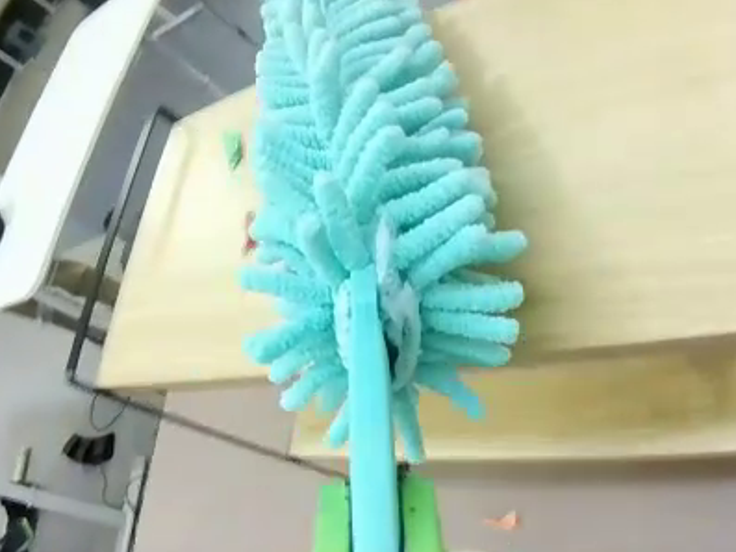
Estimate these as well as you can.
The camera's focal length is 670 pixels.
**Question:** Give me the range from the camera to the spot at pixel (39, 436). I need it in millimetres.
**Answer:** 2642

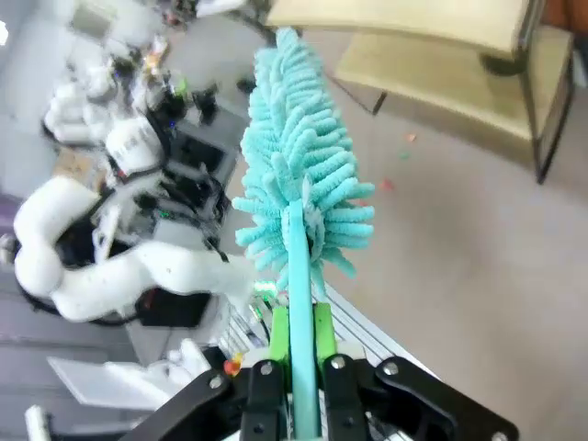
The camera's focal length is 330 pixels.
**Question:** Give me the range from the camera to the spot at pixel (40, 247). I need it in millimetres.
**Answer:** 545

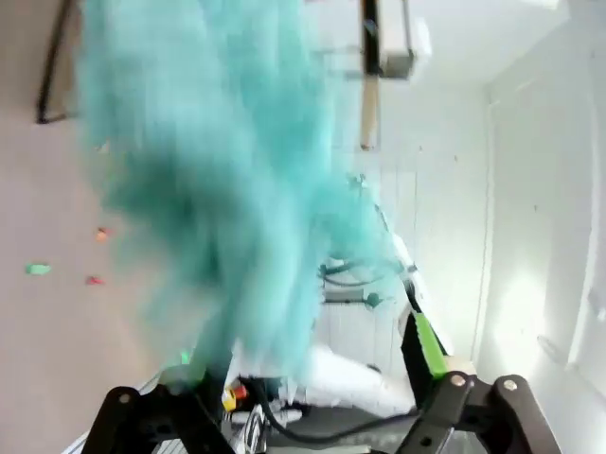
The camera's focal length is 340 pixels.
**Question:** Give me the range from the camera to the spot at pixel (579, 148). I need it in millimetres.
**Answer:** 1597

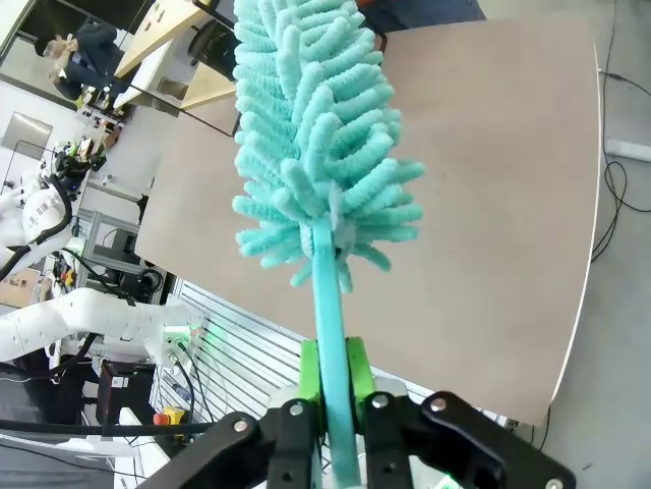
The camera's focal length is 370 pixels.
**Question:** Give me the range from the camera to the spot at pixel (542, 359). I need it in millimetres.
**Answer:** 367

